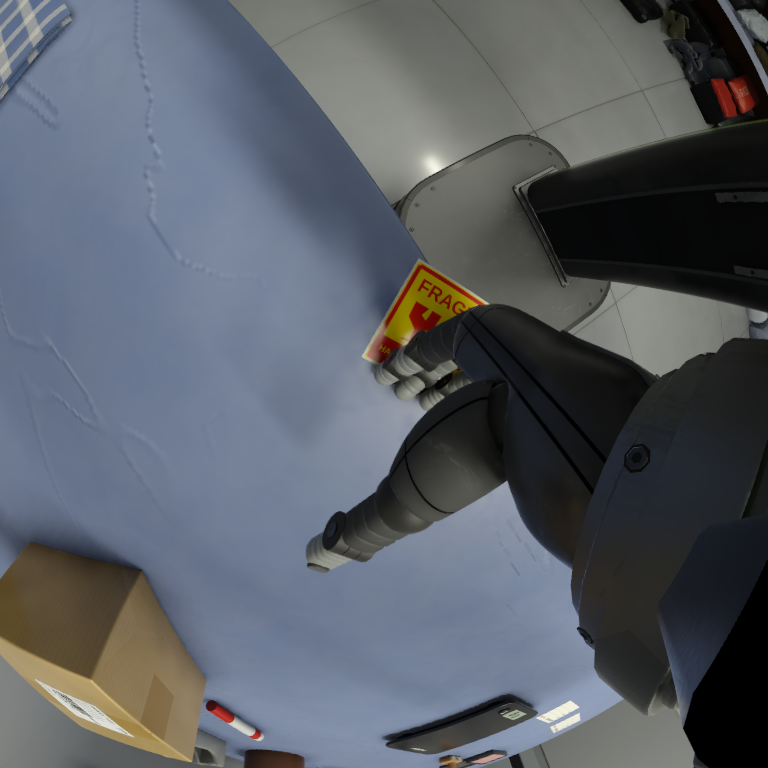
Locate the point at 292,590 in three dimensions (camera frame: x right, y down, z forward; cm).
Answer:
(-6.8, 15.5, 23.5)

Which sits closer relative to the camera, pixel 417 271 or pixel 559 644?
pixel 417 271

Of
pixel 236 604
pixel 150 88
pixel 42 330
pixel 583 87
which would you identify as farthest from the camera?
pixel 583 87

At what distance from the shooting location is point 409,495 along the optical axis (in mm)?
86

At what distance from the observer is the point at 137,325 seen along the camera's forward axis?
0.165m

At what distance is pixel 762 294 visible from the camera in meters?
0.242

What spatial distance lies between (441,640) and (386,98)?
1100mm

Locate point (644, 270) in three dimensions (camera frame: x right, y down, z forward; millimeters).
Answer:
(404, -176, 442)

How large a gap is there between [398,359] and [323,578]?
0.575 feet

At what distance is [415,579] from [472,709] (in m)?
0.368

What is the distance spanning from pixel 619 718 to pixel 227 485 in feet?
7.230

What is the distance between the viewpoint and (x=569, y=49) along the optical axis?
711mm

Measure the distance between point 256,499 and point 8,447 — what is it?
22.0 centimetres

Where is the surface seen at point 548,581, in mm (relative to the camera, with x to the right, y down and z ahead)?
(149, 178, 271)

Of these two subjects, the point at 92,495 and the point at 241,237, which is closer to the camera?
the point at 241,237

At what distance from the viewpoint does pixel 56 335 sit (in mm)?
157

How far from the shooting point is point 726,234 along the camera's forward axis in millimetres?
255

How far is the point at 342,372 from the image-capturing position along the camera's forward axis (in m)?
0.188

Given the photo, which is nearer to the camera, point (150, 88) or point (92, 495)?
point (150, 88)

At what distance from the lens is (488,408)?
0.077 metres

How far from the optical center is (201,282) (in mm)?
163

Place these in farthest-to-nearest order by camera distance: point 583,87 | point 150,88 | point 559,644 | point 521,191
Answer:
point 583,87, point 521,191, point 559,644, point 150,88

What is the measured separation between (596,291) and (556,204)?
10.81 inches
